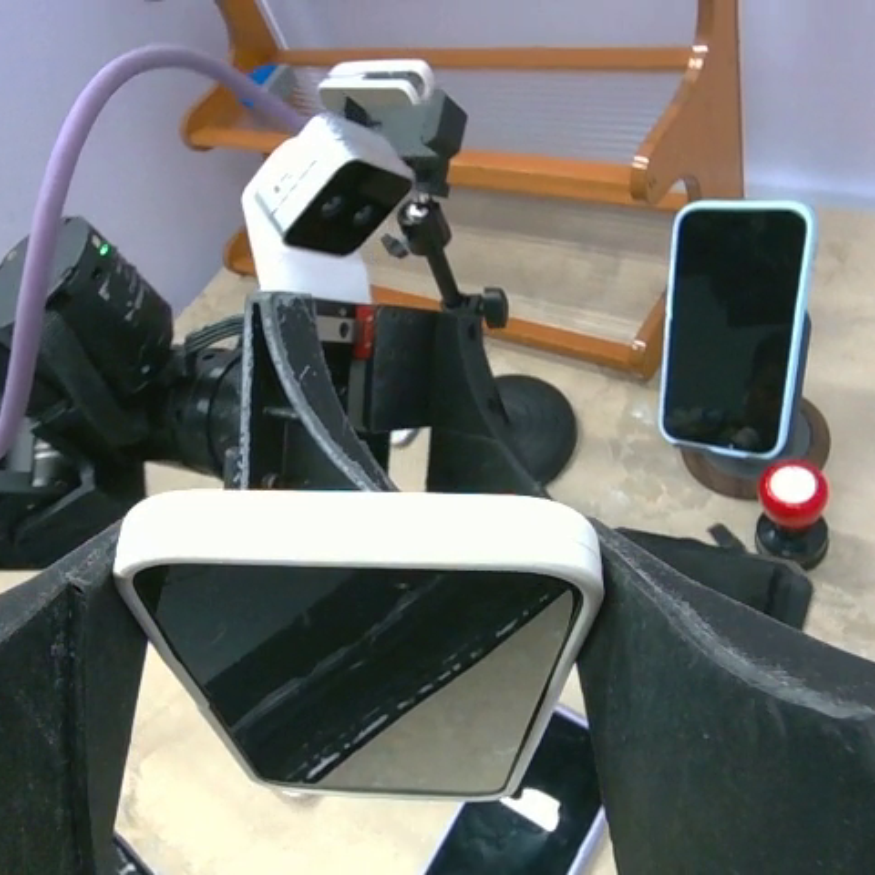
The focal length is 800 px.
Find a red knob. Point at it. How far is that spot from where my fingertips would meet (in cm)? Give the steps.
Where the fingertips would meet: pixel (361, 531), depth ≈ 15.0 cm
Red knob: pixel (792, 483), depth ≈ 44.1 cm
Ahead = object depth - fingertip depth = 44.1 - 15.0 = 29.1 cm
Right of the fingertips ≈ 23.8 cm
Down from the fingertips ≈ 0.3 cm
Straight-line distance = sqrt(ahead^2 + right^2 + down^2) = sqrt(29.1^2 + 23.8^2 + 0.3^2) = 37.6 cm
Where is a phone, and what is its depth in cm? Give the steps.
Pixel: (744, 241)
Edge pixels: (723, 453), (747, 201)
Apparent size = sqrt((747 - 723)^2 + (453 - 201)^2) = 253 px
Physical size ≈ 15.0 cm
Depth = focal length * physical size / apparent size = 800 * 15.0 / 253 = 47.4 cm
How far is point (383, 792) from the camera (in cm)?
16.3
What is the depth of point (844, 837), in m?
0.06
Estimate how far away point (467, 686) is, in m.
0.13
